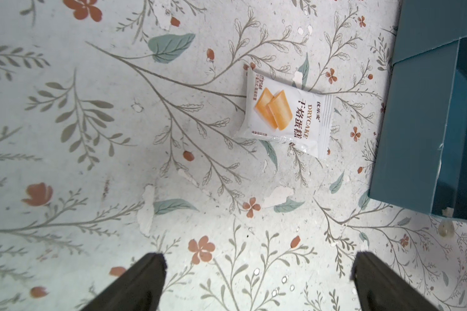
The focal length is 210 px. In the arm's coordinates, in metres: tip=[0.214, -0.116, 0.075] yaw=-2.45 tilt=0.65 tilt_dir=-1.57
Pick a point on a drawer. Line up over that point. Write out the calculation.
Drawer: at (411, 127)
Spot straight below the gripper: (224, 219)
Offset right in the picture ≈ 0.174 m
Offset up in the picture ≈ 0.068 m
Picture right, in the arm's axes = (cos(yaw), sin(yaw)) = (cos(-2.45), sin(-2.45)) = (-0.770, -0.638)
Picture up, in the arm's axes = (-sin(yaw), cos(yaw)) = (0.638, -0.770)
Move = offset right × picture right + offset up × picture up = 0.174 × (-0.770, -0.638) + 0.068 × (0.638, -0.770) = (-0.091, -0.163) m
Target = tip + move = (0.214, -0.116) + (-0.091, -0.163) = (0.123, -0.279) m
Distance to move = √((-0.091)² + (-0.163)²) = 0.187 m
Lined up already (within 0.02 m)? 0.187 ≥ 0.02, so no
